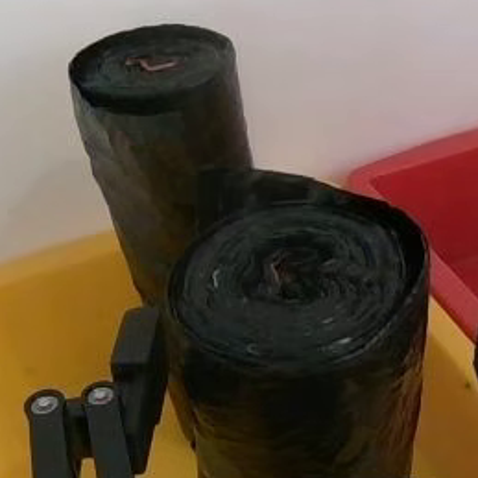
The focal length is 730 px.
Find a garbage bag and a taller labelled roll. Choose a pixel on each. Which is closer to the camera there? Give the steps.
Garbage bag: pixel (299, 290), depth ≈ 14.6 cm
Taller labelled roll: pixel (157, 93), depth ≈ 19.1 cm
Compare the depths: 14.6 < 19.1
Closer: garbage bag
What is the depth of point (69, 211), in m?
0.29
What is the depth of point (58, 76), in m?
0.26
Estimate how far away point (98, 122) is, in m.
0.20
